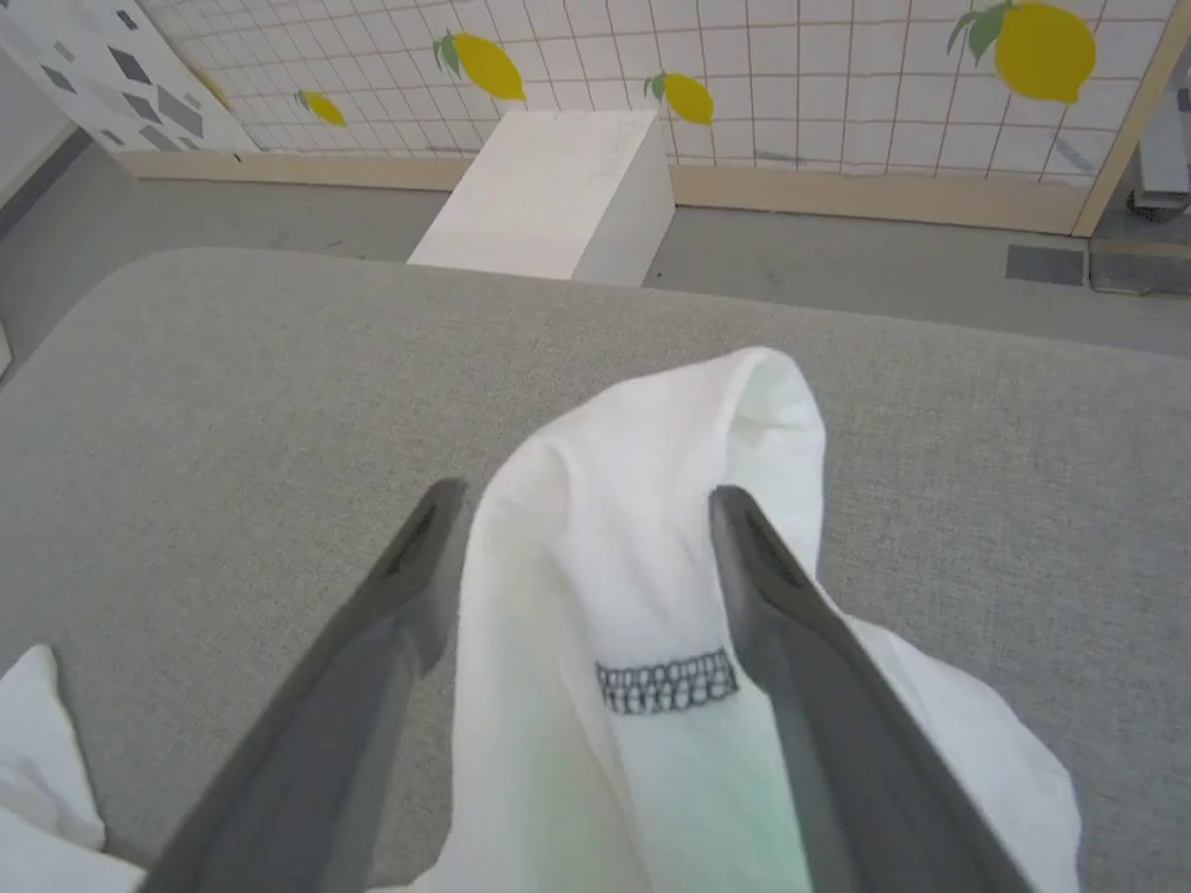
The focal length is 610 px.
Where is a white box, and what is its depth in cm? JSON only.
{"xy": [558, 208], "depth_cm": 69.1}
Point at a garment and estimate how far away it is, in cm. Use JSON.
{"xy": [613, 481], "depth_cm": 11.1}
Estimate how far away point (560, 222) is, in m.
0.676
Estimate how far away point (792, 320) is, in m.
0.266
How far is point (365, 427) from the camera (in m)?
0.293
